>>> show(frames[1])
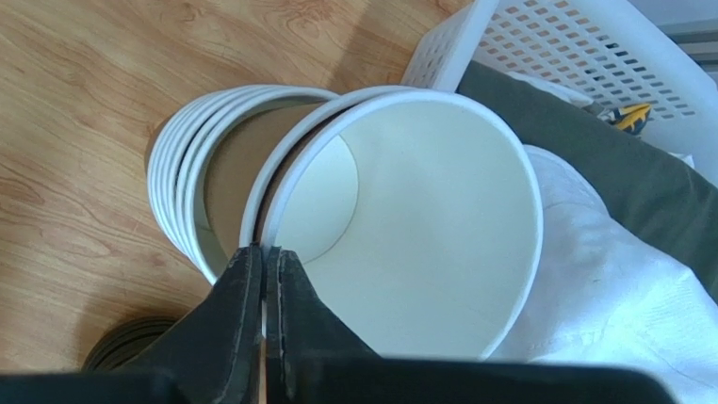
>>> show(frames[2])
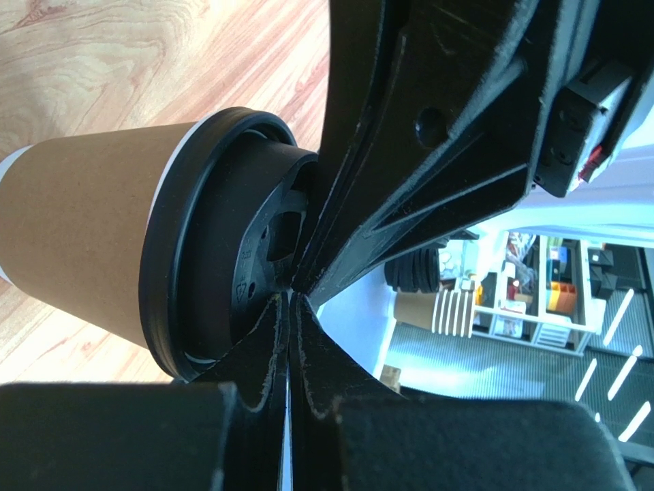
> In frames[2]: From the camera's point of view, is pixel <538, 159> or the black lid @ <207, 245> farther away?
pixel <538, 159>
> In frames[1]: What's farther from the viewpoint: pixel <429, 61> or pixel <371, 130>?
pixel <429, 61>
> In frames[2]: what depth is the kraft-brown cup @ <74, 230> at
119 mm
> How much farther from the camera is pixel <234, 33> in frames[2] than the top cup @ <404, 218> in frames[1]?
68 mm
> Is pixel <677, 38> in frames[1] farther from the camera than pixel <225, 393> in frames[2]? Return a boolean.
true
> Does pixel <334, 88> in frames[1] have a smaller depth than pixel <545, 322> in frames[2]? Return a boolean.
true
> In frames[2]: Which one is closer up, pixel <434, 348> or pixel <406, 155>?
pixel <406, 155>
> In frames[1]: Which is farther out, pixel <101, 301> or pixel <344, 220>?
pixel <101, 301>
